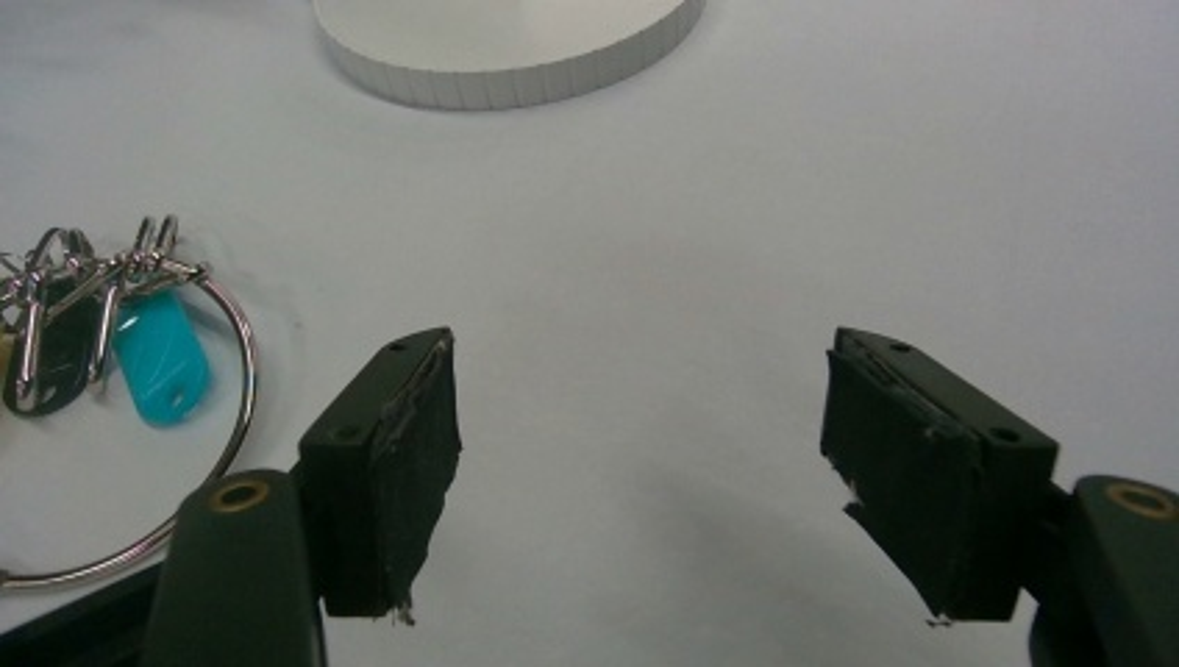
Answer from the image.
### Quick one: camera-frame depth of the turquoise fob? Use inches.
6.4 inches.

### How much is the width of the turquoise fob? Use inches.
0.8 inches.

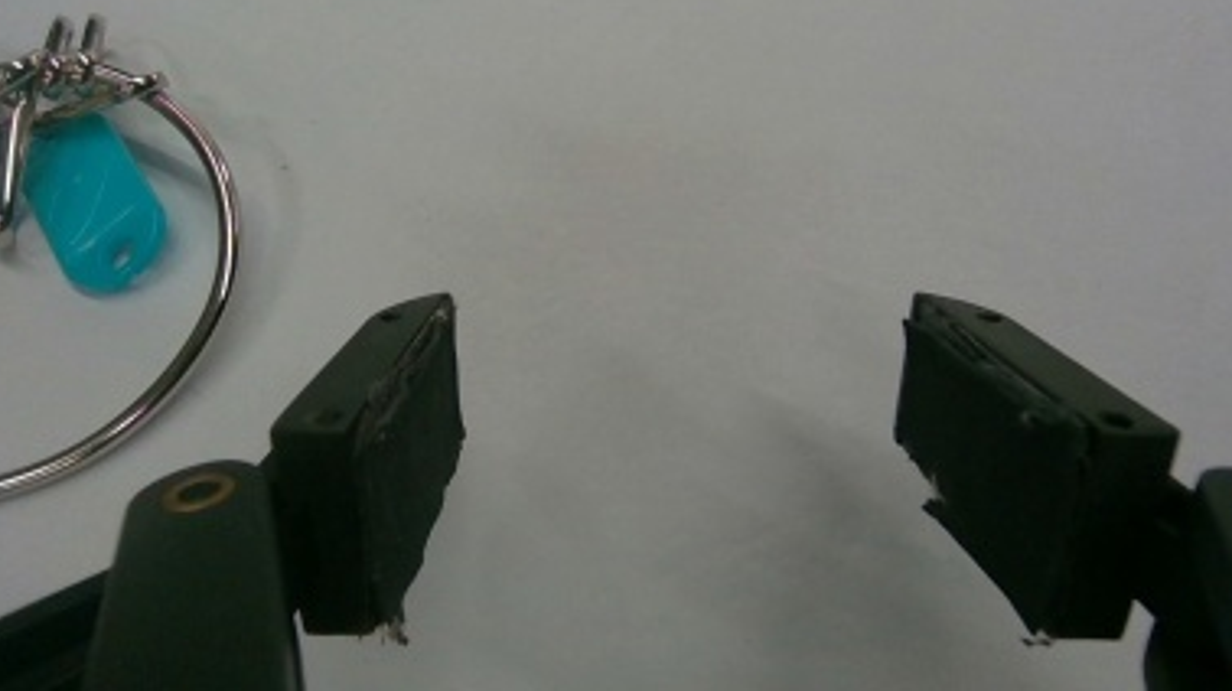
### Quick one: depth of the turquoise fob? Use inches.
5.4 inches.

